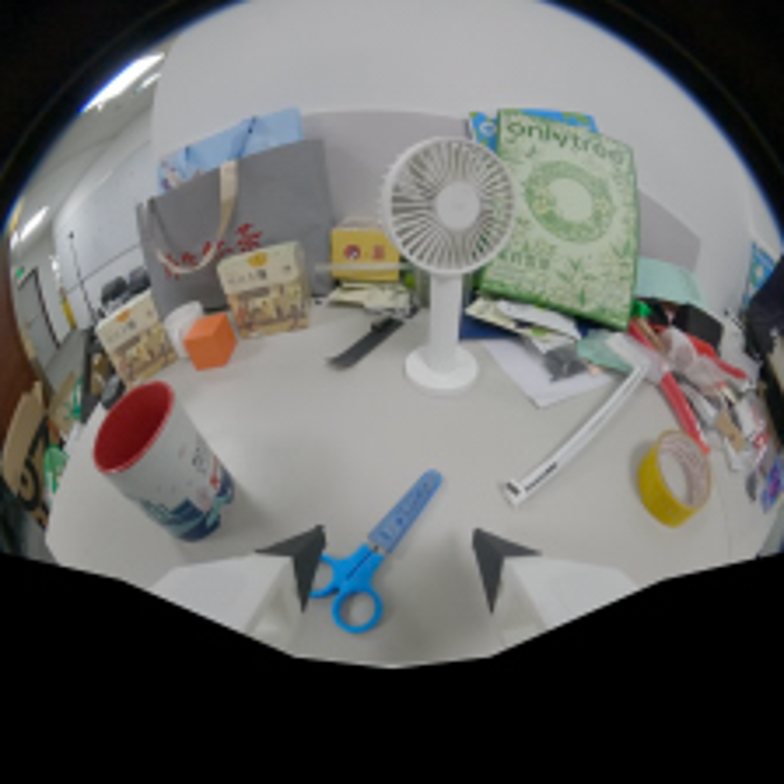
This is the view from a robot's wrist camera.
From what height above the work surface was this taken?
192 mm
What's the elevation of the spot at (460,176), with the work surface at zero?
183 mm
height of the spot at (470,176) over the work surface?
184 mm
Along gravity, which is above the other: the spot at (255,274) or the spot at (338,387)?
the spot at (255,274)
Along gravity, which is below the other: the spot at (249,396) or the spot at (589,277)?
the spot at (249,396)
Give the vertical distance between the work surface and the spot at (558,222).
136 mm
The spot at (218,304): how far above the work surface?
34 mm
